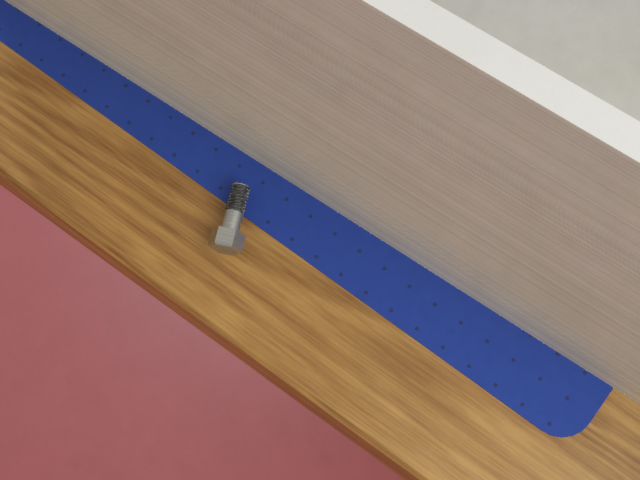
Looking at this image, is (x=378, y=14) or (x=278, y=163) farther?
(x=278, y=163)

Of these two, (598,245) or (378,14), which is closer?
(378,14)

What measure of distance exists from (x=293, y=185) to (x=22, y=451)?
76.9cm

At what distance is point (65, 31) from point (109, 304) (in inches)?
28.76

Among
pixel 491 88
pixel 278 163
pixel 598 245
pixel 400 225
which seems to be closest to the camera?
pixel 491 88

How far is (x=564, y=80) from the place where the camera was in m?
0.279

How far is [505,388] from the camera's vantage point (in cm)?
42.4

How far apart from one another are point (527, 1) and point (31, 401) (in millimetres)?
817

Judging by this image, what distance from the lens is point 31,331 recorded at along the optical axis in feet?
3.812

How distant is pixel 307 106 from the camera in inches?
14.68

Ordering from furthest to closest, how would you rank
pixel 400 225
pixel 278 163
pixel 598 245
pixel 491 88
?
pixel 278 163 → pixel 400 225 → pixel 598 245 → pixel 491 88

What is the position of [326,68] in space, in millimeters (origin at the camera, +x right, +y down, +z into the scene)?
(2, -54, 337)

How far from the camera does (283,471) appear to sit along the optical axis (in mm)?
1110

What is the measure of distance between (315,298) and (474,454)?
0.289 ft

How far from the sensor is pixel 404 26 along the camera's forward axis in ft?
0.937

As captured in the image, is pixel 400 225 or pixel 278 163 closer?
pixel 400 225

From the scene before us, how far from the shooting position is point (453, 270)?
0.423m

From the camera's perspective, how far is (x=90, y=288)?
1.177 m

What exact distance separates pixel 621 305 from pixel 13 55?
0.284 m

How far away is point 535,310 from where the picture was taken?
0.405 metres

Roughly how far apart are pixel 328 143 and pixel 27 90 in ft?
0.513

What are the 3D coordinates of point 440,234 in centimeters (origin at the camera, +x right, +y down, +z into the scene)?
(4.5, -0.2, 39.8)

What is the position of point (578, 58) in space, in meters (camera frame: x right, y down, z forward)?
(0.112, -0.079, 0.469)
